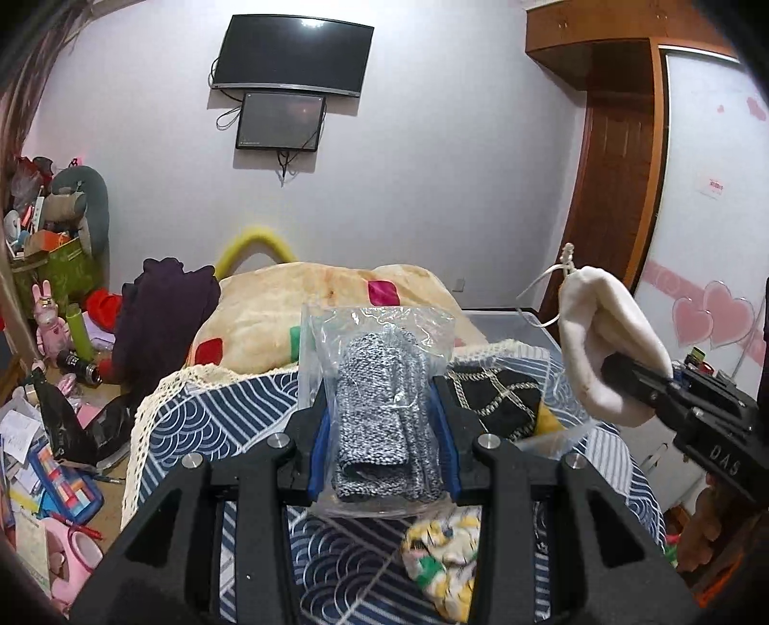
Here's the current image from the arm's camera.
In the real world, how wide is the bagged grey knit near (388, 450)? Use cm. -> Roughly 3.2 centimetres
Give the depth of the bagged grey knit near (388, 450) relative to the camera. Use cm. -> Roughly 8.8 centimetres
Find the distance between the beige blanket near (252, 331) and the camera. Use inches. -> Roughly 21.2 inches
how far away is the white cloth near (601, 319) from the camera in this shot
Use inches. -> Roughly 5.0 inches
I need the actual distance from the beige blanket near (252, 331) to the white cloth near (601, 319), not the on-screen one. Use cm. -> Roughly 55.8 centimetres
